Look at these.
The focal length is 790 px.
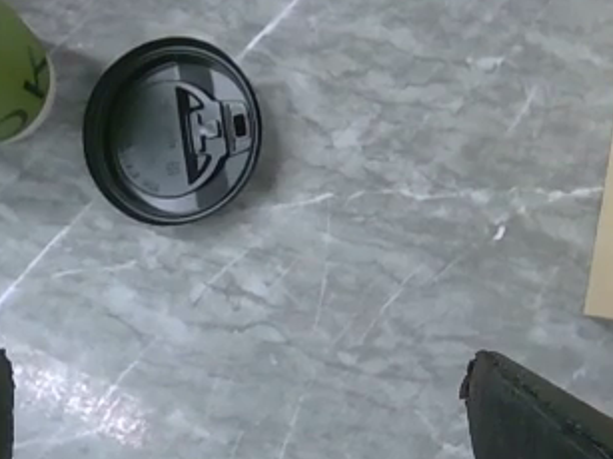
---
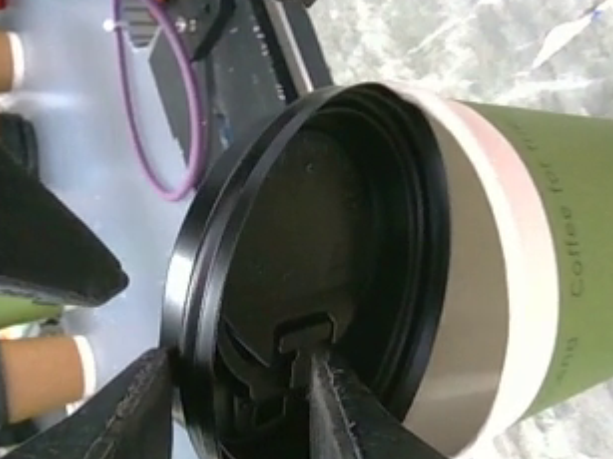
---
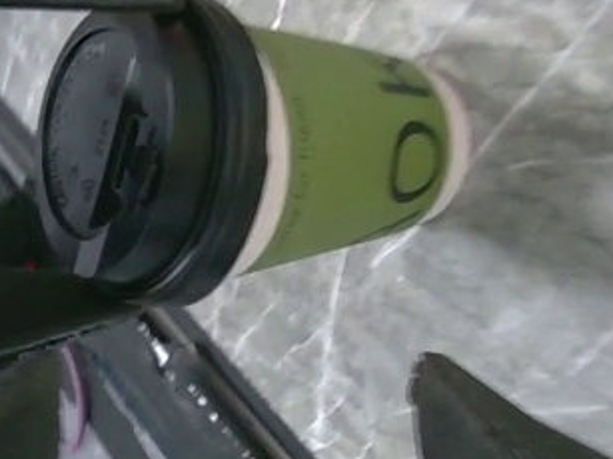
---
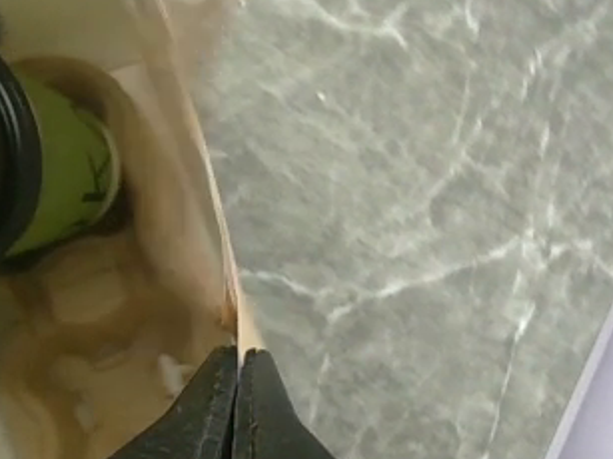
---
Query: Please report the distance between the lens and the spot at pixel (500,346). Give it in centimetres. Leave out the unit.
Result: 53.4
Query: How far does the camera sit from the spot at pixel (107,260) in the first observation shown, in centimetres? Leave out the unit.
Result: 40.3
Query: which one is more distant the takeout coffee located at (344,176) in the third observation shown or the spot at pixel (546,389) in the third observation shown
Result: spot at pixel (546,389) in the third observation shown
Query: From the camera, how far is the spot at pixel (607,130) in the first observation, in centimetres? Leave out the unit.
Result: 38.7
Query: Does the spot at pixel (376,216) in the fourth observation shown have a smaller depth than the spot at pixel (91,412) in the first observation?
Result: No.
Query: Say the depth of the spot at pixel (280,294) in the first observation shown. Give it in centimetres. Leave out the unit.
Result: 39.3
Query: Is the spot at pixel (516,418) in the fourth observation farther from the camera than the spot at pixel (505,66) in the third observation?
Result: Yes.
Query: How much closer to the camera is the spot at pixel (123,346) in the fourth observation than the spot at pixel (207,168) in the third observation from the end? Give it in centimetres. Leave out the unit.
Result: 13.5
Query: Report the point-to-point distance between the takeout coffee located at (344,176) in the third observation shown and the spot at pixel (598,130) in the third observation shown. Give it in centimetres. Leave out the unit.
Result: 8.0
